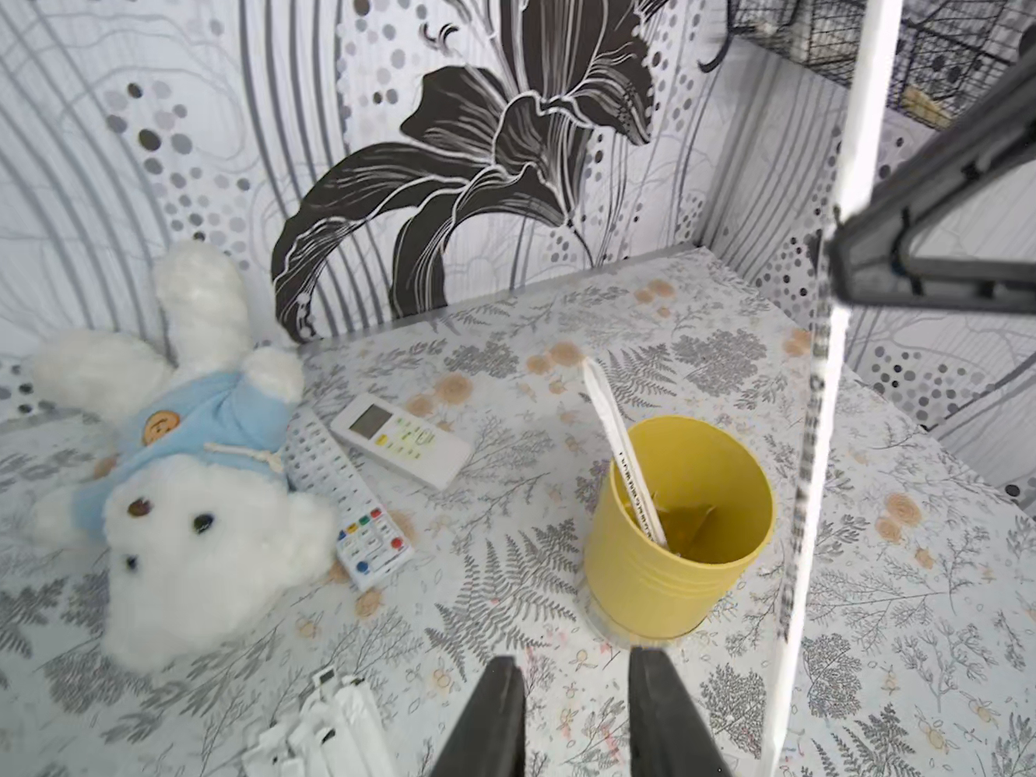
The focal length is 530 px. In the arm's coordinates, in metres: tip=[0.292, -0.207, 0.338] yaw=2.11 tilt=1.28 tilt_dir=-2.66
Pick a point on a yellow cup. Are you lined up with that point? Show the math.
Yellow cup: pixel (657, 592)
Going straight down, the gripper lands: below the image
Gap right in the image ~ 0.101 m
Gap up in the image ~ 0.122 m
Image right, in the arm's axes = (cos(yaw), sin(yaw)) = (cos(2.11), sin(2.11)) = (-0.513, 0.858)
Image up, in the arm's axes = (-sin(yaw), cos(yaw)) = (-0.858, -0.513)
Move = gap right * image right + gap up * image up = 0.101 * (-0.513, 0.858) + 0.122 * (-0.858, -0.513) = (-0.156, 0.024) m
Target = tip + move = (0.292, -0.207) + (-0.156, 0.024) = (0.136, -0.183) m
Distance to move = sqrt((-0.156)**2 + 0.024**2) = 0.158 m
Lined up (within 0.02 m)? 0.158 >= 0.02, so no
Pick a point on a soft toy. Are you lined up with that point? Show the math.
Soft toy: pixel (194, 514)
Going straight down, the gripper lands: below the image
Gap right in the image ~ -0.203 m
Gap up in the image ~ 0.154 m
Image right, in the arm's axes = (cos(yaw), sin(yaw)) = (cos(2.11), sin(2.11)) = (-0.513, 0.858)
Image up, in the arm's axes = (-sin(yaw), cos(yaw)) = (-0.858, -0.513)
Move = gap right * image right + gap up * image up = -0.203 * (-0.513, 0.858) + 0.154 * (-0.858, -0.513) = (-0.028, -0.253) m
Target = tip + move = (0.292, -0.207) + (-0.028, -0.253) = (0.264, -0.460) m
Distance to move = sqrt((-0.028)**2 + (-0.253)**2) = 0.255 m
Lined up (within 0.02 m)? 0.255 >= 0.02, so no
